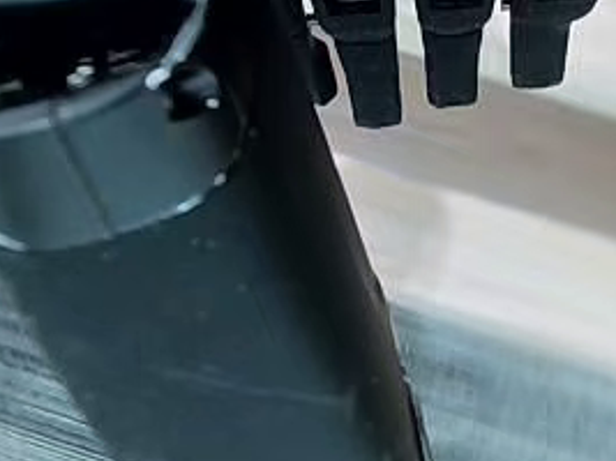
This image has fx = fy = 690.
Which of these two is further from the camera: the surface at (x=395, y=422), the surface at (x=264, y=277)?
surface at (x=395, y=422)

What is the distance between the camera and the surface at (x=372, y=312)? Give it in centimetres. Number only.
8.8

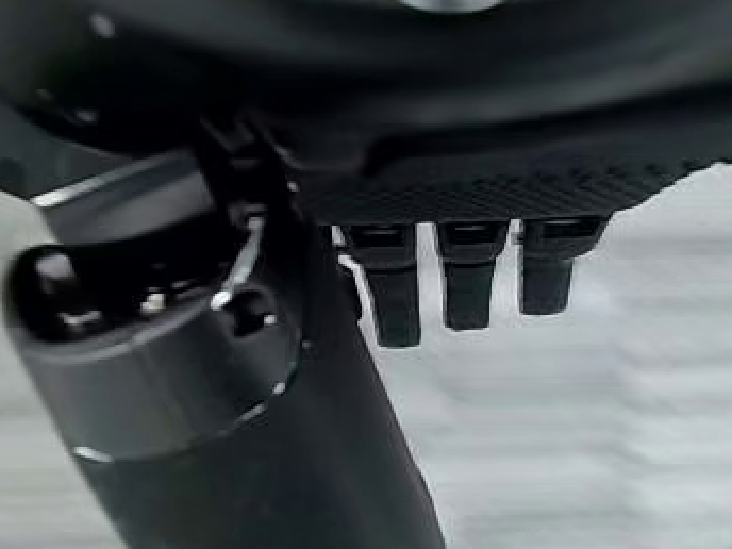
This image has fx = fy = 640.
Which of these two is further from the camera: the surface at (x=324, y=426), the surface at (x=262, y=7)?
surface at (x=324, y=426)

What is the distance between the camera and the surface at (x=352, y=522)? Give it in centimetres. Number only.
7.6

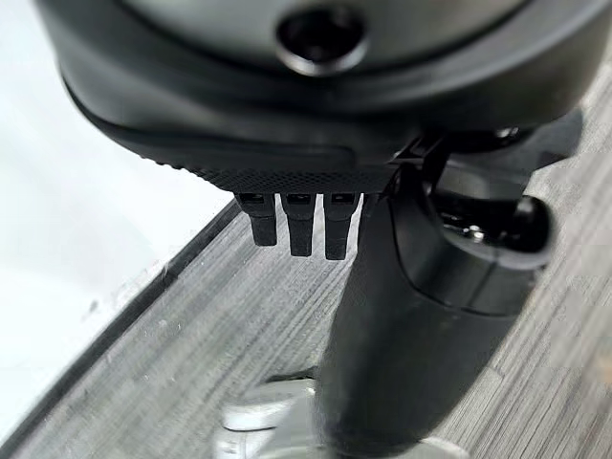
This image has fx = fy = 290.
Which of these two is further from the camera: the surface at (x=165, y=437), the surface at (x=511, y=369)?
surface at (x=511, y=369)

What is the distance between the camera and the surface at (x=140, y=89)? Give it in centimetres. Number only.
4.8

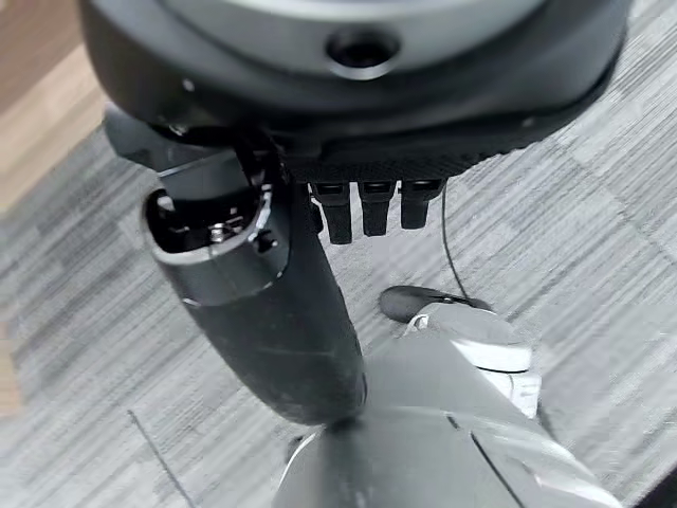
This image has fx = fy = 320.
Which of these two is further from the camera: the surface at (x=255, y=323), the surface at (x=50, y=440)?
surface at (x=50, y=440)

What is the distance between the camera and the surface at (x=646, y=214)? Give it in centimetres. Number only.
53.1

